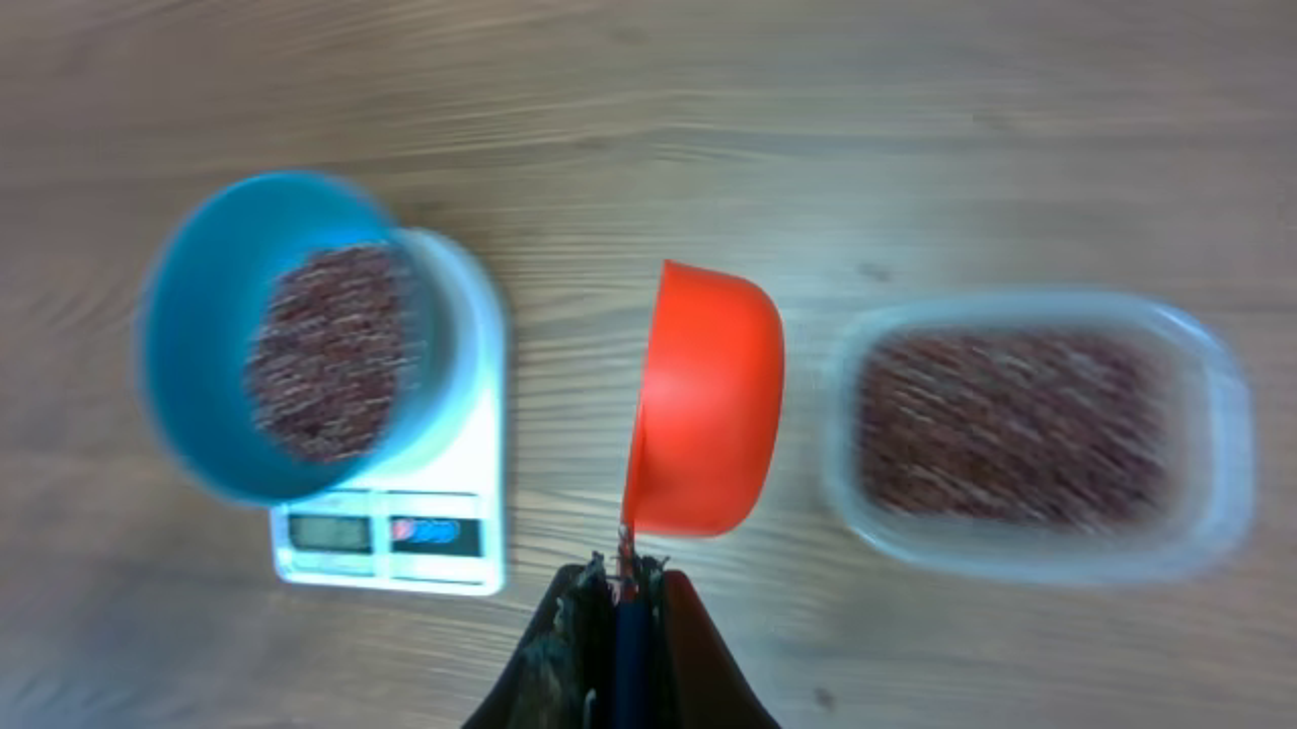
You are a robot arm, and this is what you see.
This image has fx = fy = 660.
Input: How long does the orange scoop measure from end to end? Round it.
Output: 0.05 m
Input: Compare the depth of the blue bowl and the orange scoop; which is closer to the camera?
Output: The orange scoop
Input: If I'm looking through this camera, how far away is the white scale? Round it.
Output: 0.40 m
Input: Measure the straight-line distance from the orange scoop @ (714, 361) to the blue bowl @ (286, 215). Round it.
Output: 0.33 m
